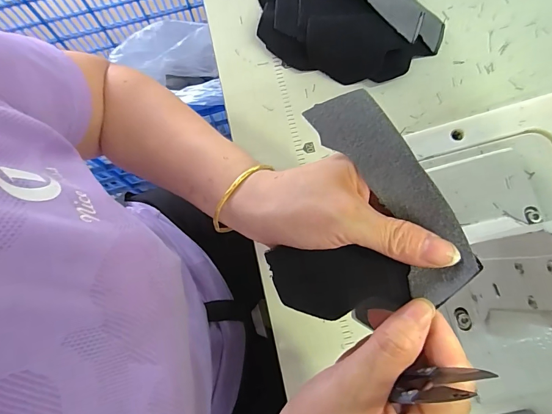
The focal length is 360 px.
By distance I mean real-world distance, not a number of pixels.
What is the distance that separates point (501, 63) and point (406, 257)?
31.1 centimetres

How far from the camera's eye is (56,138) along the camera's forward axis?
0.22m

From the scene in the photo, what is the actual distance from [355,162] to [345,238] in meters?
0.04

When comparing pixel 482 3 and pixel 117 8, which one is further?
pixel 117 8

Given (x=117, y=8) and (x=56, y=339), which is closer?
(x=56, y=339)

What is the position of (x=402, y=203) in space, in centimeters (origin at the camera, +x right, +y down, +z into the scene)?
(7.0, -0.2, 19.8)

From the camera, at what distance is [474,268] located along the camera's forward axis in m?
0.18

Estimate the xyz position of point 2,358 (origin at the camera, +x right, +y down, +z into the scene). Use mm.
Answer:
(-112, 62, 147)

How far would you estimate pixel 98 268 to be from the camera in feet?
0.58

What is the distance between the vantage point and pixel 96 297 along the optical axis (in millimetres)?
173

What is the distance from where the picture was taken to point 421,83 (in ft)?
1.23

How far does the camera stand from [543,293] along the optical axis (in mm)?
202

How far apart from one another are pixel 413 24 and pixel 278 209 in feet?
0.90

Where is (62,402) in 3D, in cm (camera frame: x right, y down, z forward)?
(-9.4, 8.6, 15.8)

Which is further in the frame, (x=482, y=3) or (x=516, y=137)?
(x=482, y=3)

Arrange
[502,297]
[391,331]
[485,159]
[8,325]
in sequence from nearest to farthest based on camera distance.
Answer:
1. [8,325]
2. [391,331]
3. [502,297]
4. [485,159]

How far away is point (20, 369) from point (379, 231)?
0.17m

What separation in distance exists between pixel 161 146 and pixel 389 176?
0.17m

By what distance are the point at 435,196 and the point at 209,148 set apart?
148 mm

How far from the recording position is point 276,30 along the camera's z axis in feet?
1.22

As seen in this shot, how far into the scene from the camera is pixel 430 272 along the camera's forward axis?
19.0cm

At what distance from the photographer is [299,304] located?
0.681ft

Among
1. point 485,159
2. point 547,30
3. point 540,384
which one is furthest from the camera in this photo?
point 547,30
